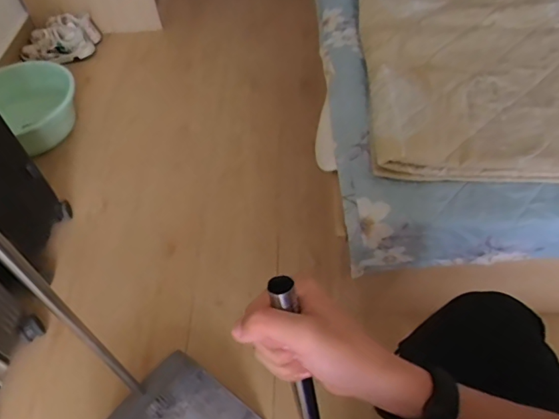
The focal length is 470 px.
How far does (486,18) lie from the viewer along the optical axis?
3.610 ft

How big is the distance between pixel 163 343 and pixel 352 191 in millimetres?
565

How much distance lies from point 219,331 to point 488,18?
0.957m

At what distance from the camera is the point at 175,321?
1088 mm

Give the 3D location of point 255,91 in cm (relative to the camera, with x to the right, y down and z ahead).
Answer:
(-8.9, -42.6, 168.9)

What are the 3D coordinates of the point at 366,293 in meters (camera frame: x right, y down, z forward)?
(0.211, 0.206, 1.151)

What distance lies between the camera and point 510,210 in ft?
2.648

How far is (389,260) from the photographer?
872 millimetres

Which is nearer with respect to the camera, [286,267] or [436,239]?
[436,239]

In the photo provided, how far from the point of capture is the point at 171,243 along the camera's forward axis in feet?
3.963

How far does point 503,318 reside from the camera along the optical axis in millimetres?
564

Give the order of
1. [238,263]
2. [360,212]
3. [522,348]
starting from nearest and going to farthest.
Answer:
[522,348] → [360,212] → [238,263]

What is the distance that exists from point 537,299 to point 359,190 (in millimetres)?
510

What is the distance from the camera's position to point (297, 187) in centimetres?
133.2

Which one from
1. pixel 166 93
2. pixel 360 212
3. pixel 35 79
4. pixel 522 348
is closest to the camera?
pixel 522 348

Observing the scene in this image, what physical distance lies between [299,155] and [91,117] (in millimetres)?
801

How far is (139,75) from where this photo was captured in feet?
5.895

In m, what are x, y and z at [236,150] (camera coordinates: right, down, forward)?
(-0.138, -0.188, 1.485)

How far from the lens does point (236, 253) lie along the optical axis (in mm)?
1220

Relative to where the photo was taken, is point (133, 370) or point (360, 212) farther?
point (133, 370)

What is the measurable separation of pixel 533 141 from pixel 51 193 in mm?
1088

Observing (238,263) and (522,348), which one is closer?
(522,348)

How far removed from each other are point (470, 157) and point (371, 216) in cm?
19.1
